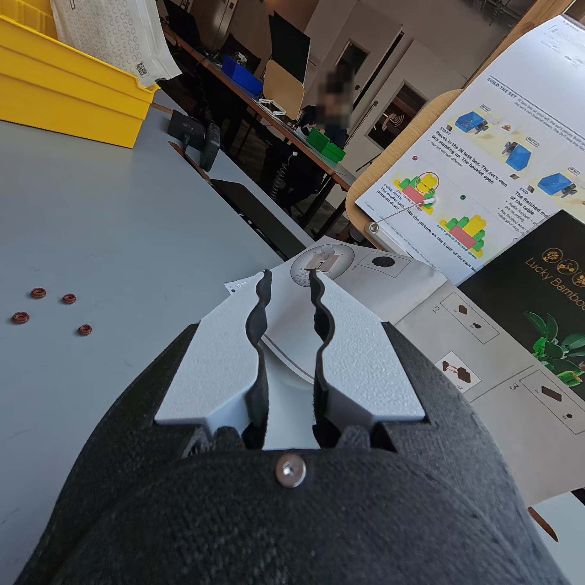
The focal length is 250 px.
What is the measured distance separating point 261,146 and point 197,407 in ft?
17.046

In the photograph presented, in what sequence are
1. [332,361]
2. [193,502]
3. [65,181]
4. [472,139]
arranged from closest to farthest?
[193,502], [332,361], [65,181], [472,139]

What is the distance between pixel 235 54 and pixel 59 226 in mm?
2847

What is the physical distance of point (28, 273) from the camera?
0.197 m

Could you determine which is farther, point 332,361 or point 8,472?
point 8,472

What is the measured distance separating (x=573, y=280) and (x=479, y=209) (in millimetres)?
169

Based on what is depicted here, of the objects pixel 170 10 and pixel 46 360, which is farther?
pixel 170 10

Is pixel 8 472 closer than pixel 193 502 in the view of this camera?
No

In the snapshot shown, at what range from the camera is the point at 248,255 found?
0.391 meters

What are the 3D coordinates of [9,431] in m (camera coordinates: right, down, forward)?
(-0.152, 0.075, 0.137)

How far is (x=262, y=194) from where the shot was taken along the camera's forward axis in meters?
0.610

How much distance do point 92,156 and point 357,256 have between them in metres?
0.375

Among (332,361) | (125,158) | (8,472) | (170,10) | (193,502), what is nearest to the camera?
(193,502)

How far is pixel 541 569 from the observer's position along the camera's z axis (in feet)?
0.133

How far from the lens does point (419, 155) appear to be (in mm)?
359

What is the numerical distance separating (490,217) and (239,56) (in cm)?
284.2

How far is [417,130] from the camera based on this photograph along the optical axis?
0.363 m

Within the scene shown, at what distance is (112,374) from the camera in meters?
0.182

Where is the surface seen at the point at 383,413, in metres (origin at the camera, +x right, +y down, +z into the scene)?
(0.023, 0.031, 0.064)

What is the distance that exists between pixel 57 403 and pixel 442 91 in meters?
4.946

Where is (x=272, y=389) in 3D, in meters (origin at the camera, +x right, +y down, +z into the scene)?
(-0.019, 0.096, 0.250)

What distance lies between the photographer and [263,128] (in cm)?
187.8

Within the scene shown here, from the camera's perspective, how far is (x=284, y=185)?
2.511 m
